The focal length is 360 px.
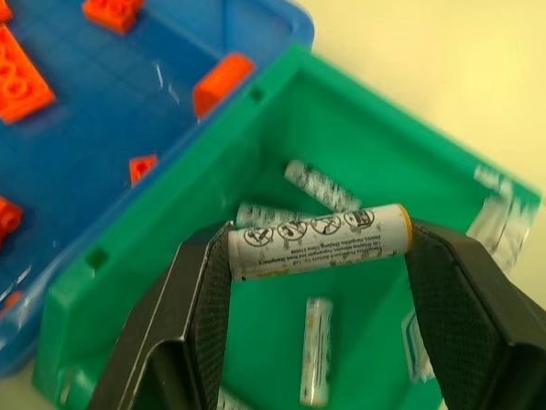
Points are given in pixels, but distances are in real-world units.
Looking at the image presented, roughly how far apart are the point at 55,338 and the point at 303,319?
117 millimetres

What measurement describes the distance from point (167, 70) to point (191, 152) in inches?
5.01

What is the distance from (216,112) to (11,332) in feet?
0.366

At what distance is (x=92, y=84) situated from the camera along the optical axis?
229 millimetres

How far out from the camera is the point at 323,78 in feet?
0.531

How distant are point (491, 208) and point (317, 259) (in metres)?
0.100

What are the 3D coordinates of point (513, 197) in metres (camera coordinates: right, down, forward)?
(0.100, -0.003, 0.152)

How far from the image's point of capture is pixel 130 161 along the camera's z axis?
208 millimetres

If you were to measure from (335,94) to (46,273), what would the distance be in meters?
0.138

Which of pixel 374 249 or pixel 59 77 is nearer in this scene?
pixel 374 249

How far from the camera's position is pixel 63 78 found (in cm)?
22.8

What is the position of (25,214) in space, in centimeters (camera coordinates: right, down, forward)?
(-13.6, 0.5, 19.2)

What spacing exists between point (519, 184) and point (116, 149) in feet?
0.687

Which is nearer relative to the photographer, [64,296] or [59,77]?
[64,296]

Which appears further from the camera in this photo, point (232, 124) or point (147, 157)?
point (147, 157)

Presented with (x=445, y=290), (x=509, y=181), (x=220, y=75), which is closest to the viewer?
(x=445, y=290)

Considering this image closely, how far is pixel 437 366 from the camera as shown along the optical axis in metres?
0.076

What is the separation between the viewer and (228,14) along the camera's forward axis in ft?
0.730

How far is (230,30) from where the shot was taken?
0.232m

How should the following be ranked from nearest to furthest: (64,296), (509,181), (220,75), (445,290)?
(445,290) → (64,296) → (509,181) → (220,75)

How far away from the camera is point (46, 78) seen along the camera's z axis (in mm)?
227

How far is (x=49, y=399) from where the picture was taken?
12.0 cm

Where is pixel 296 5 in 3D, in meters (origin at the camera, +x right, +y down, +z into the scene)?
(0.013, -0.110, 0.196)
